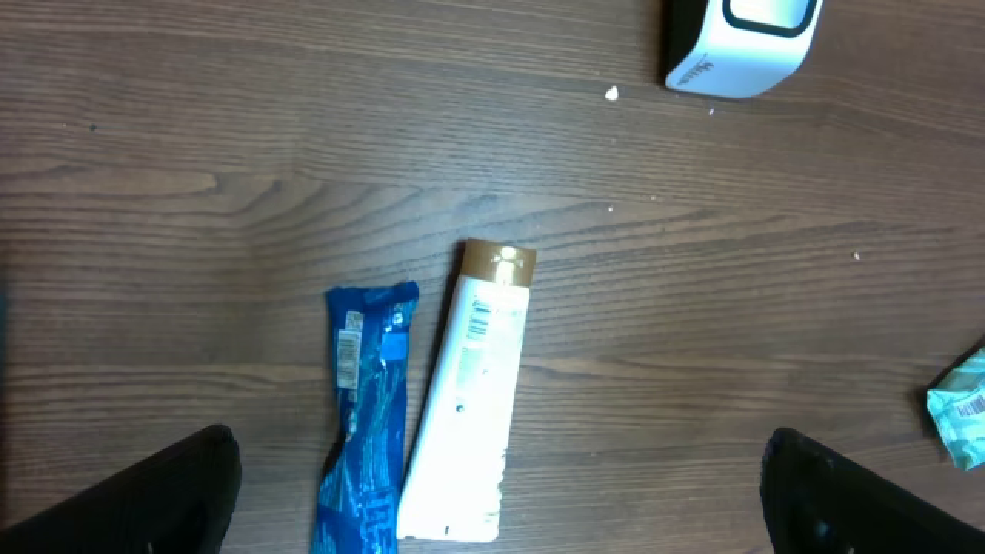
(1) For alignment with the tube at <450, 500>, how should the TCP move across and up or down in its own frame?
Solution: Left: 3.1 cm, down: 21.6 cm.
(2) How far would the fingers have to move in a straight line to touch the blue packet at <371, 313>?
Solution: 23.7 cm.
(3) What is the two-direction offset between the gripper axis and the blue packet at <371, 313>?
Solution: Left: 7.8 cm, down: 8.8 cm.
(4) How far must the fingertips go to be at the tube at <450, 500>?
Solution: 27.7 cm.
